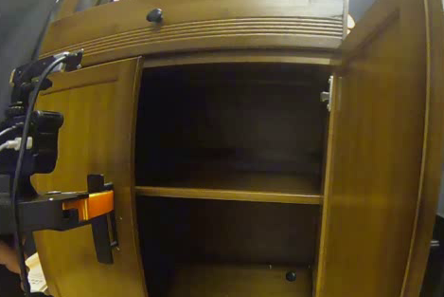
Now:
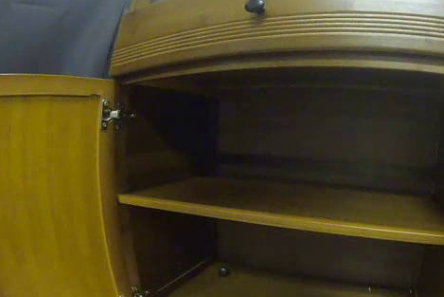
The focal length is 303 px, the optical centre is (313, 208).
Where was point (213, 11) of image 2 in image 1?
[123, 20]
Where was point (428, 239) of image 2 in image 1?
[291, 201]
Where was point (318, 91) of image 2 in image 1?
[214, 86]
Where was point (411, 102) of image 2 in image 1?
[295, 93]
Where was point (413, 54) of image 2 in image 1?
[277, 50]
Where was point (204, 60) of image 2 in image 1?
[114, 62]
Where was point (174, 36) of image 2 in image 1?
[93, 42]
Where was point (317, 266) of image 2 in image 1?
[220, 247]
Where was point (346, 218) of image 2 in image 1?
[225, 188]
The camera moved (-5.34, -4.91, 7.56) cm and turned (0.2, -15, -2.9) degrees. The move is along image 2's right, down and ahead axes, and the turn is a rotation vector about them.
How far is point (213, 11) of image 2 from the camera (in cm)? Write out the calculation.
Match in image 1: (123, 20)
Lens distortion: too large to triangulate
Depth: about 32.6 cm
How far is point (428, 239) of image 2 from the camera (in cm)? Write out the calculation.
Match in image 1: (291, 201)
Lens distortion: too large to triangulate
Depth: about 32.9 cm
